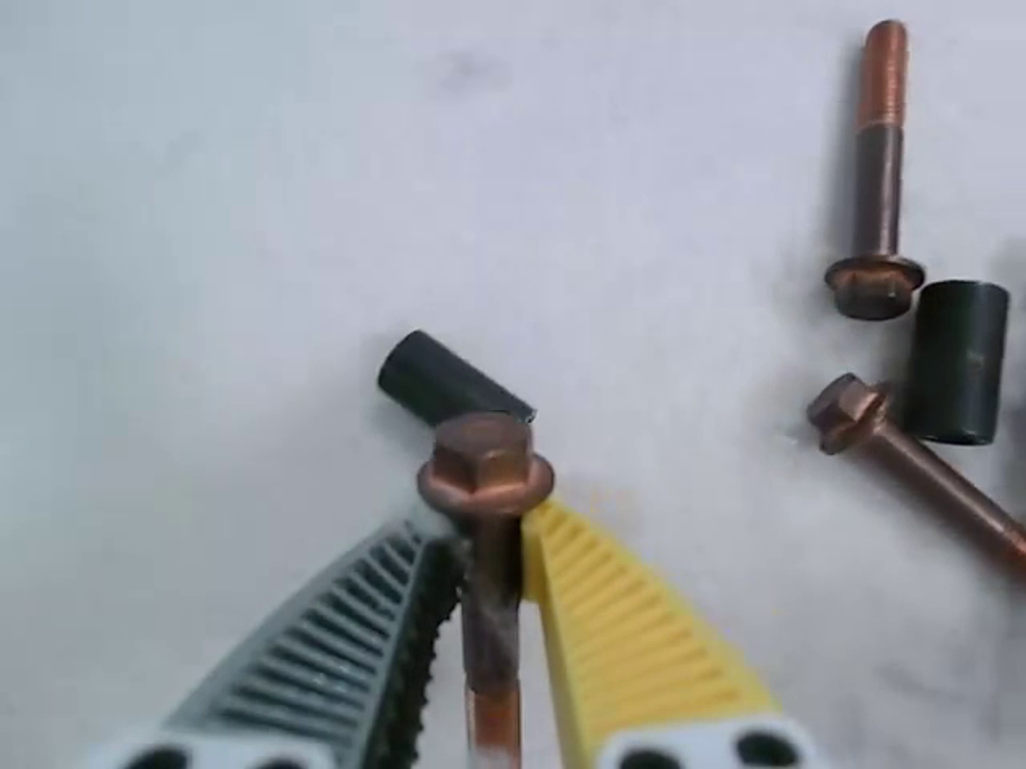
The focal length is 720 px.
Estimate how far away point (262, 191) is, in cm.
20.4
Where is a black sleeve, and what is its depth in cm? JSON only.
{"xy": [451, 382], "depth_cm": 17.2}
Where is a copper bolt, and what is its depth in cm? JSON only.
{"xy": [486, 467], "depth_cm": 10.8}
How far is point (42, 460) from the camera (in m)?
0.194
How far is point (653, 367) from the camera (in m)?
0.183
